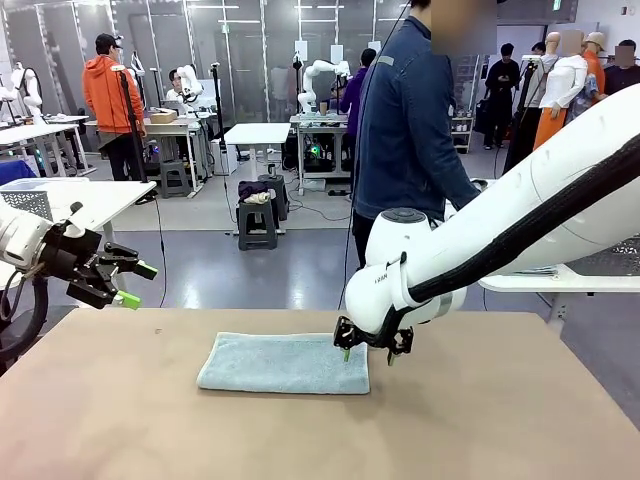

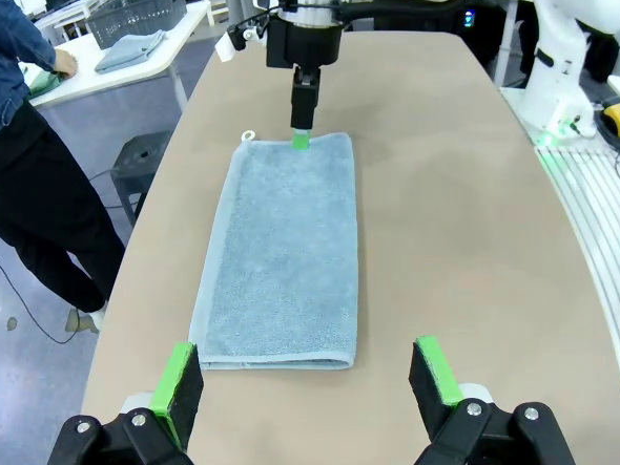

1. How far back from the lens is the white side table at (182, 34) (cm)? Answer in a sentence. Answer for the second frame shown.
The z-distance from the camera to the white side table at (182, 34) is 100.0 cm.
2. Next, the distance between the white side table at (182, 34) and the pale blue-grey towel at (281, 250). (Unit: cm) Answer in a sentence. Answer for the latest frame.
distance from the white side table at (182, 34) to the pale blue-grey towel at (281, 250) is roughly 90.4 cm
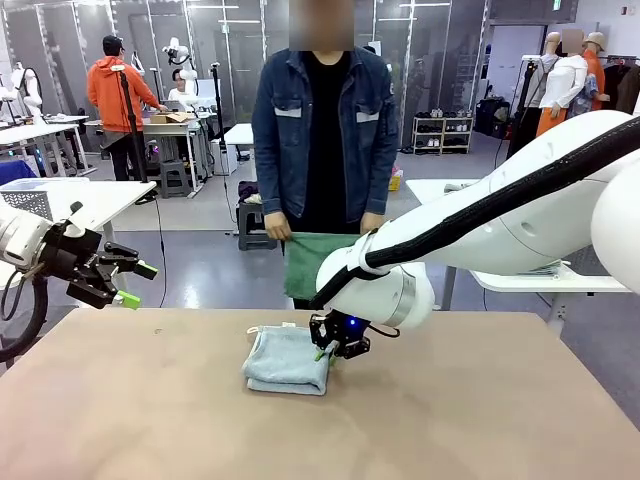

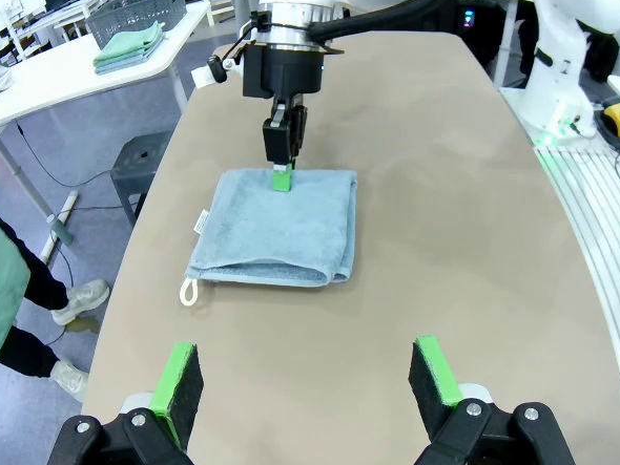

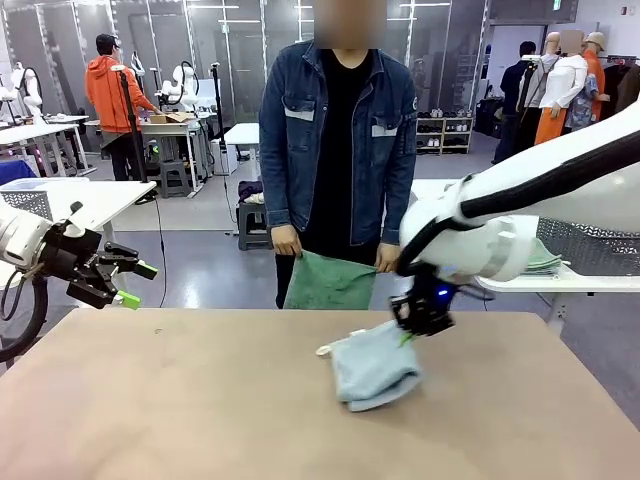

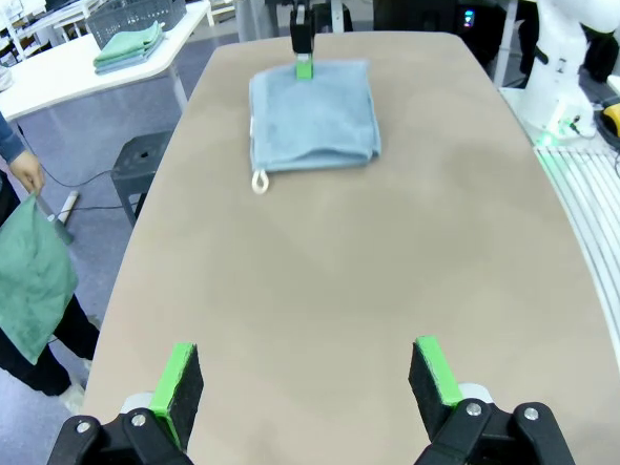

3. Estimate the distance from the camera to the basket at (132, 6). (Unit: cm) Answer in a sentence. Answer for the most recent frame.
The basket at (132, 6) sits 96.3 cm from the camera.
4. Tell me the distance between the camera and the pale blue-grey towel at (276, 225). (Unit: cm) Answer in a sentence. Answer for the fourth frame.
The camera's distance to the pale blue-grey towel at (276, 225) comes out to 45.8 cm.
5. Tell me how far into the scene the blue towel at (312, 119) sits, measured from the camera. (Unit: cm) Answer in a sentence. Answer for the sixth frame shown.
Along the camera's viewing axis, the blue towel at (312, 119) is 53.1 cm out.
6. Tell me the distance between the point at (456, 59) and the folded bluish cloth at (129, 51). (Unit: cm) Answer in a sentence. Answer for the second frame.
Taking depth into account, the point at (456, 59) and the folded bluish cloth at (129, 51) are 80.9 cm apart.
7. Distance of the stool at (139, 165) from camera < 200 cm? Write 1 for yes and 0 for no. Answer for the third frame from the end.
1
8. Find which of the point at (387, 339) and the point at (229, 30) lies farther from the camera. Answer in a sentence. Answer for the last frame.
Given the point at (387, 339) and the point at (229, 30), the farther one from the lens is the point at (229, 30).
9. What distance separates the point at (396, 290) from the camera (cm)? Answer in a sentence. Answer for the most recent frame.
The depth of the point at (396, 290) is 40.0 cm.
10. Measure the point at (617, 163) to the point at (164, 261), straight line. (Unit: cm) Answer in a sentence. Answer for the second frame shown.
distance from the point at (617, 163) to the point at (164, 261) is roughly 97.3 cm
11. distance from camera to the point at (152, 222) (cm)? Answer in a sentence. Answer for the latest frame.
The point at (152, 222) lies at roughly 50.1 cm from the camera.
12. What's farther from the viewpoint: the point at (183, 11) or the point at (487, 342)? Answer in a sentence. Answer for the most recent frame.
Of the point at (183, 11) and the point at (487, 342), the one farther from the camera is the point at (183, 11).
